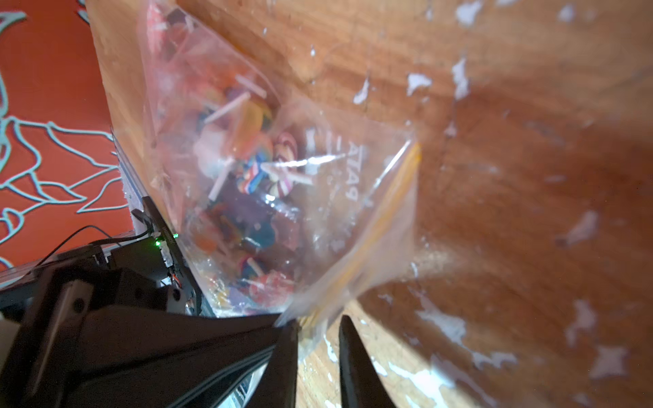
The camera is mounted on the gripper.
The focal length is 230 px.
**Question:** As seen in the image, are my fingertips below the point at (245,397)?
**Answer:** no

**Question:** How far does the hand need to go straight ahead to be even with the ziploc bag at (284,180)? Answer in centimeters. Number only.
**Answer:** 3.7

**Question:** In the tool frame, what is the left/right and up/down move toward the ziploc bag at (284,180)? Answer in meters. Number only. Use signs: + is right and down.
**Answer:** (-0.017, -0.047)

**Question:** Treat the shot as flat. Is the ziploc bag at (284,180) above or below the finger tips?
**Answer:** above

